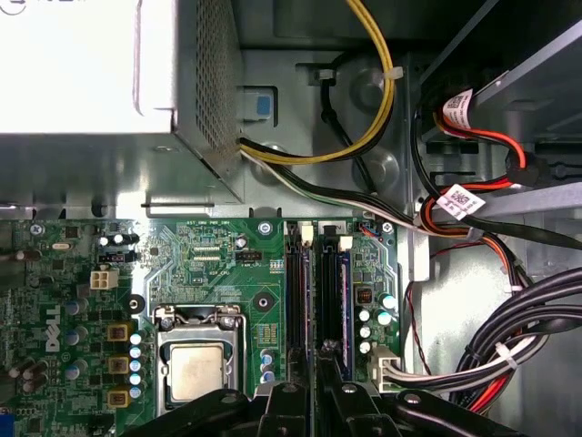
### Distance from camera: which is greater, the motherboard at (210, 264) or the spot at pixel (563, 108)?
The motherboard at (210, 264), it's more distant.

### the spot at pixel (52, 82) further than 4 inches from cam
No

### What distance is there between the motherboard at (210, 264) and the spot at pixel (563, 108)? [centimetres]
Roughly 19.6 centimetres in a straight line.

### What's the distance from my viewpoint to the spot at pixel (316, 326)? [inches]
Close to 8.1 inches.

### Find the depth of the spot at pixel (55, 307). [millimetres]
I'd say 207 millimetres.

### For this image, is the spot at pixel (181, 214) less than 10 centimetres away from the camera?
No

